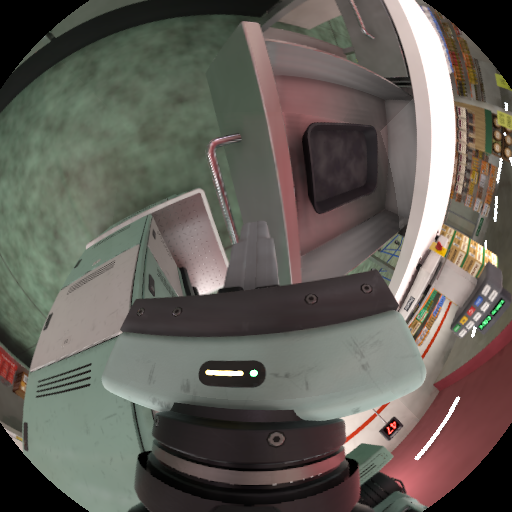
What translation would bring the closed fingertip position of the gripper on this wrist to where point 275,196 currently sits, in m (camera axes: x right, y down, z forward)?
(0.019, -0.040, 0.026)

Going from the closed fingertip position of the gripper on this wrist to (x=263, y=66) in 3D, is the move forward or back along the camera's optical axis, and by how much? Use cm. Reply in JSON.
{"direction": "back", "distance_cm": 5.4}

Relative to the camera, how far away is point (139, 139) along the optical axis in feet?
2.049

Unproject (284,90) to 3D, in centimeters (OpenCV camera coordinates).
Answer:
(4.8, -27.9, 21.9)

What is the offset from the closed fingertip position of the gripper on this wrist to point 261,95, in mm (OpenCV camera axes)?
(4, -115, -38)

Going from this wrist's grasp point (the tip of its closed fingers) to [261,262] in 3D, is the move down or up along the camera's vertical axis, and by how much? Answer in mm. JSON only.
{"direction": "down", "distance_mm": 23}

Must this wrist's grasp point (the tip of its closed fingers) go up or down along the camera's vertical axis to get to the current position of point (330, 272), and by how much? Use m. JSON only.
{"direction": "down", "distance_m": 0.054}

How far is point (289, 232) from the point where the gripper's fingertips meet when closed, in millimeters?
57

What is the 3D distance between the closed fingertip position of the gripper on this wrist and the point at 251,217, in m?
0.121

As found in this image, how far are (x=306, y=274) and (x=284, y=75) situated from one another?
38.6 cm

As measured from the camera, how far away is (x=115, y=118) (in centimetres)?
50.6

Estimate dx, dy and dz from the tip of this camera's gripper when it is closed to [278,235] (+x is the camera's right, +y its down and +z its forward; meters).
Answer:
(0.026, -0.004, 0.060)

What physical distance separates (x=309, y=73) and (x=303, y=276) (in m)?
0.391

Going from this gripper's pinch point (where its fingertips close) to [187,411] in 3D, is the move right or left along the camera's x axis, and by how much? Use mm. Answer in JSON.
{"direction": "left", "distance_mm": 17}

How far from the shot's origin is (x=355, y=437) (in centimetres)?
233.1

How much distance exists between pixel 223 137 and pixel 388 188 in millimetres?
573

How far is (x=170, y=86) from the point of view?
0.548 metres

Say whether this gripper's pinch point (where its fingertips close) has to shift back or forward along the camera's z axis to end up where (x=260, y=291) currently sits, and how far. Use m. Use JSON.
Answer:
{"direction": "back", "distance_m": 0.085}

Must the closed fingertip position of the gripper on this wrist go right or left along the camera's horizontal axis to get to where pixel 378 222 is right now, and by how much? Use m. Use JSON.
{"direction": "right", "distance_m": 0.371}

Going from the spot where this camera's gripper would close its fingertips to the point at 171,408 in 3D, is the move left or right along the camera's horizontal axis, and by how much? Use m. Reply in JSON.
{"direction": "left", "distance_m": 0.024}
